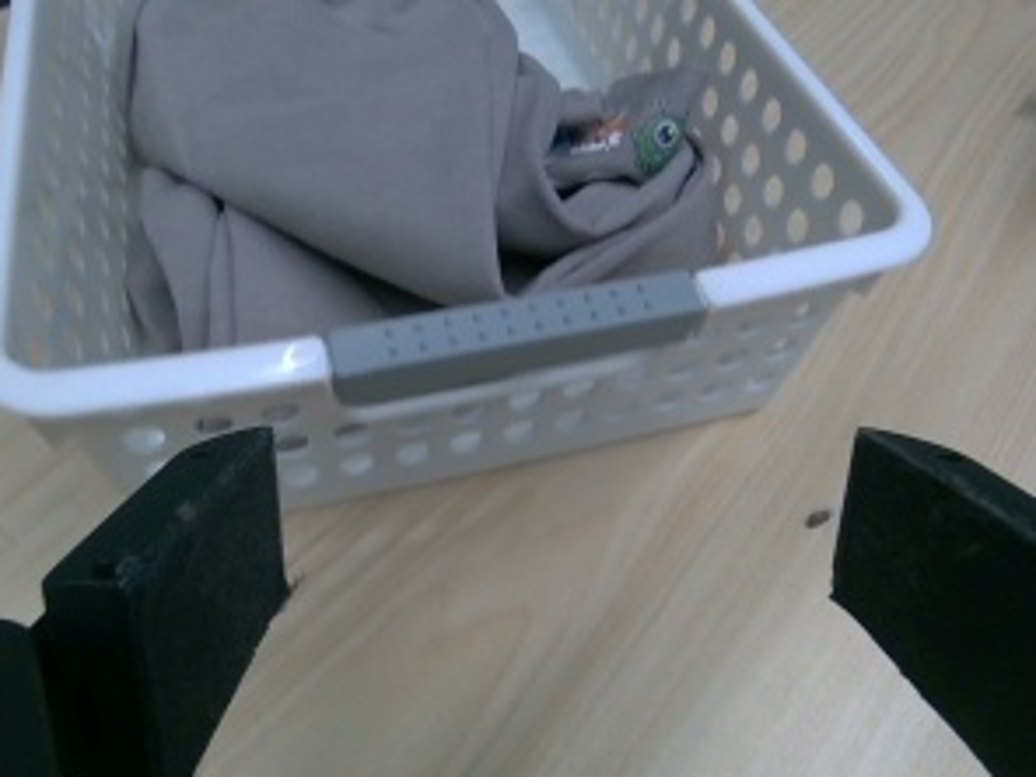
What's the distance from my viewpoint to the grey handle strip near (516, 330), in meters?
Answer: roughly 0.154 meters
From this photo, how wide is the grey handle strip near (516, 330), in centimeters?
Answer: roughly 1.5 centimeters
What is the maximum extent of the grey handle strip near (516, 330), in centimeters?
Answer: roughly 7.8 centimeters
